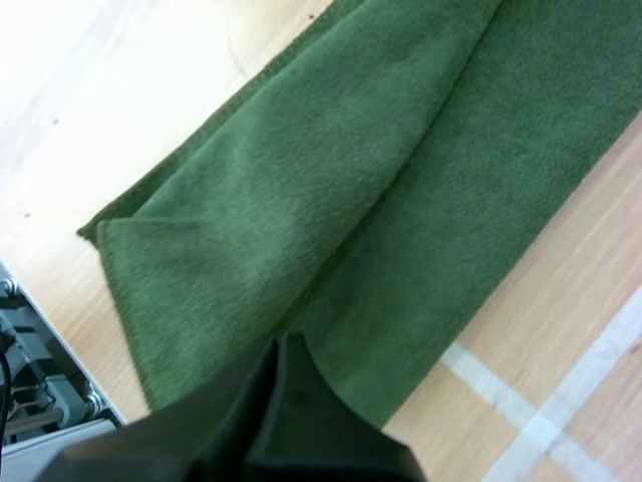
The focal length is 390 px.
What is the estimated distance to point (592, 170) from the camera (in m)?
0.189

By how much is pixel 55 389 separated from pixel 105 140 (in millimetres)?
794

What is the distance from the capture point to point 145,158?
24.5 cm

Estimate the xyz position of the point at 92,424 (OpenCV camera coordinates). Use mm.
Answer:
(-500, 386, 827)

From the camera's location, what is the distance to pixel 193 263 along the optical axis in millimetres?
177

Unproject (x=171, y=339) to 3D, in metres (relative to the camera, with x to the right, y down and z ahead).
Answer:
(-0.066, 0.041, 0.166)

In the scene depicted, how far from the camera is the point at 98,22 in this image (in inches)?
10.94

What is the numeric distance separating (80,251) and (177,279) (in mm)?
108

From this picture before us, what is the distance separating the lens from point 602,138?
0.587 feet

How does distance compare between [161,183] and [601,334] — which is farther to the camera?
[161,183]

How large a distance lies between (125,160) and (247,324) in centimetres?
15.6

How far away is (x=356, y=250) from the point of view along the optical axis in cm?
19.3

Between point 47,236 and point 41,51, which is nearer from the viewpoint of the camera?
point 47,236

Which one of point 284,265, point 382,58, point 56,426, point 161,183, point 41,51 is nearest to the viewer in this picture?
point 284,265

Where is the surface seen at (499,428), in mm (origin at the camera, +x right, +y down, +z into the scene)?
(79, 83, 175)

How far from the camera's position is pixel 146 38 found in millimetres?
265

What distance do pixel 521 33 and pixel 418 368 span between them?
0.577 ft

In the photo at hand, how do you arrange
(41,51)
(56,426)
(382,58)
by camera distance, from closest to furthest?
1. (382,58)
2. (41,51)
3. (56,426)

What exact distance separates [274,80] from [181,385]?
149mm

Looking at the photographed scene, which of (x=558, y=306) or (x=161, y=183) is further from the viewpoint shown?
(x=161, y=183)

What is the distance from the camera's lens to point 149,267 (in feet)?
0.586

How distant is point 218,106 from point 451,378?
0.204 meters

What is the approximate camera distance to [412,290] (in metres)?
0.183
